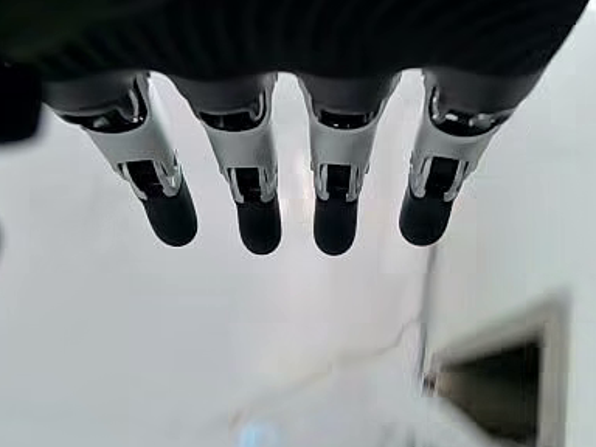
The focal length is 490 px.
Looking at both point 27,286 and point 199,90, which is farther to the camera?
point 27,286

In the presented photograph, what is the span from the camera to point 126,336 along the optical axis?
0.66 meters

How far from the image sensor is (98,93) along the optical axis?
0.08 m

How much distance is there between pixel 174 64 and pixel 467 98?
49 millimetres

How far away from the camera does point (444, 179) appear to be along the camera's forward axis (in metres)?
0.13

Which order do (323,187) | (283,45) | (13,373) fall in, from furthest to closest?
(13,373)
(323,187)
(283,45)

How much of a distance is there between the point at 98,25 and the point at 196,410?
653 millimetres

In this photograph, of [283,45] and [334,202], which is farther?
[334,202]

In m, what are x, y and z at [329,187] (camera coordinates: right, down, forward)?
(0.009, -0.010, 0.145)

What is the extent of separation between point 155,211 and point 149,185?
0.02 metres

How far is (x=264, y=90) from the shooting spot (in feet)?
0.32

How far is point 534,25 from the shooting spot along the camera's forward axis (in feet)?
0.21

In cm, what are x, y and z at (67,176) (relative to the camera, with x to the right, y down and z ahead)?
(-33.1, -6.6, 72.3)

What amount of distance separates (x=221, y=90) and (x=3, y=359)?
0.70 meters

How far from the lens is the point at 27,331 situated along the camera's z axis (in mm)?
653

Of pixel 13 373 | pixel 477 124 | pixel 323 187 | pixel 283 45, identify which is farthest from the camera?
pixel 13 373

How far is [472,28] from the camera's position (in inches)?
2.56

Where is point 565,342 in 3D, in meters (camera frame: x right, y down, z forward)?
(0.154, 0.069, 0.276)

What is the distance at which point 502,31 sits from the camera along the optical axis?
0.07m

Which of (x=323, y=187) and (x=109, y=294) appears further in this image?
(x=109, y=294)

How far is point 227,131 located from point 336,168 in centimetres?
3.6

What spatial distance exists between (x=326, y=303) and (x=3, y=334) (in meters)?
0.44

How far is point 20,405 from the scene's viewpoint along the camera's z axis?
2.047 feet
